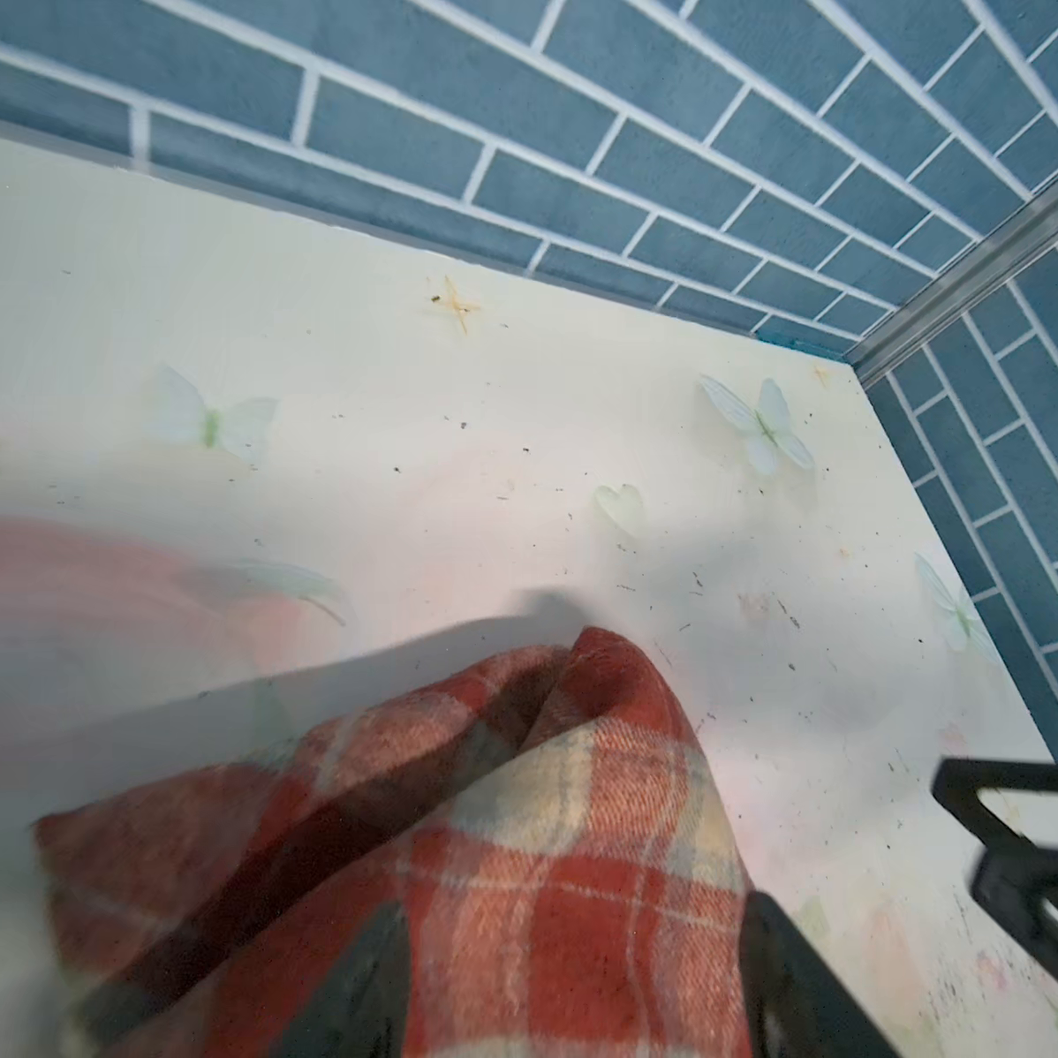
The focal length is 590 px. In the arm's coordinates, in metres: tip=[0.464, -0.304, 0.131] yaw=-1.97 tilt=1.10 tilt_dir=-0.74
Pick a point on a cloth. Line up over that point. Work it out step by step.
Cloth: pixel (514, 802)
Going straight down, the gripper lands at: (350, 937)
Gap right in the picture: about 0.024 m
Gap up in the picture: about 0.030 m
Picture right, in the arm's axes = (cos(yaw), sin(yaw)) = (cos(-1.97), sin(-1.97)) = (-0.389, -0.921)
Picture up, in the arm's axes = (-sin(yaw), cos(yaw)) = (0.921, -0.389)
Move = gap right * picture right + gap up * picture up = 0.024 * (-0.389, -0.921) + 0.030 * (0.921, -0.389) = (0.018, -0.034) m
Target = tip + move = (0.464, -0.304) + (0.018, -0.034) = (0.482, -0.338) m
Length of the move = sqrt(0.018^2 + (-0.034)^2) = 0.038 m
Lined up already (within 0.02 m)? 0.038 >= 0.02, so no
